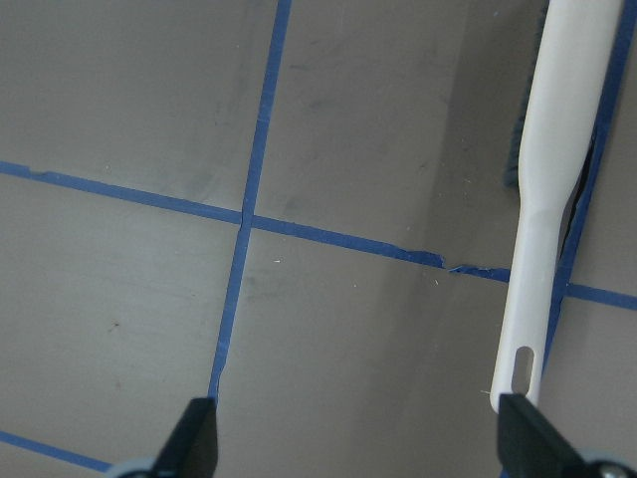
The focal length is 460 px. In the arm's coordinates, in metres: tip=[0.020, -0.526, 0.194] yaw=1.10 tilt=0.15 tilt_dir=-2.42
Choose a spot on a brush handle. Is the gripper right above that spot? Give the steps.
Brush handle: at (578, 35)
Where the gripper would land: (373, 305)
Gap right in the image ~ 0.124 m
Gap up in the image ~ 0.169 m
Image right, in the arm's axes = (cos(yaw), sin(yaw)) = (cos(1.10), sin(1.10)) = (0.454, 0.891)
Image up, in the arm's axes = (-sin(yaw), cos(yaw)) = (-0.891, 0.454)
Move = gap right * image right + gap up * image up = 0.124 * (0.454, 0.891) + 0.169 * (-0.891, 0.454) = (-0.094, 0.187) m
New position = tip + move = (0.020, -0.526) + (-0.094, 0.187) = (-0.074, -0.339) m
Length of the move = sqrt((-0.094)**2 + 0.187**2) = 0.209 m
Lined up (within 0.02 m)? 0.209 >= 0.02, so no
